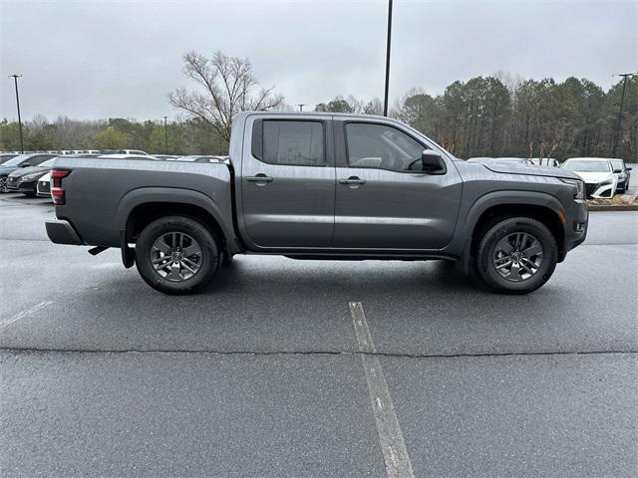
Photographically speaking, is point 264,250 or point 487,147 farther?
point 487,147

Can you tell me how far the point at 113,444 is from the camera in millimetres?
2426

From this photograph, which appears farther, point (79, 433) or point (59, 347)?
point (59, 347)

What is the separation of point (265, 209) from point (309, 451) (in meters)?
2.80

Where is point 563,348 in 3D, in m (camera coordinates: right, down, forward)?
(2.03, 0.91, 3.65)

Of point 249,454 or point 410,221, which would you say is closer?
point 249,454

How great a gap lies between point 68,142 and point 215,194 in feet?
270

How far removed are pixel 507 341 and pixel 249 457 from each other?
2.48 m

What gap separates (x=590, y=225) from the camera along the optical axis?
34.2 feet

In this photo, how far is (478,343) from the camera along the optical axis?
12.3 ft

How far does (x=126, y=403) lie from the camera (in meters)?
2.82

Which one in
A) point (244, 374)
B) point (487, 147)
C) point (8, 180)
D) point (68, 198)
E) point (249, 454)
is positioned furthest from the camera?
point (487, 147)

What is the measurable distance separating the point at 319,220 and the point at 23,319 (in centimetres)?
304

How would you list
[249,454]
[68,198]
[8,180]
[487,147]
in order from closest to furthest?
[249,454] < [68,198] < [8,180] < [487,147]

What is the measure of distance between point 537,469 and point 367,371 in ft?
4.15

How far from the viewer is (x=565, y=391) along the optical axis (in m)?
2.99

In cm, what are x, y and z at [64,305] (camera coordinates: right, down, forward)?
(-267, 70, 462)

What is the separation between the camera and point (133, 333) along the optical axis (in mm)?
3906

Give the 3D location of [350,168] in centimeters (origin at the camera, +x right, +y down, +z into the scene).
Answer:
(34, -75, 470)

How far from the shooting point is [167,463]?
90.0 inches

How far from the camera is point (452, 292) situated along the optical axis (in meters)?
5.11

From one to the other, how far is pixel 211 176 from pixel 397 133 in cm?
206

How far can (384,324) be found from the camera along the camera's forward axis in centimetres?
414
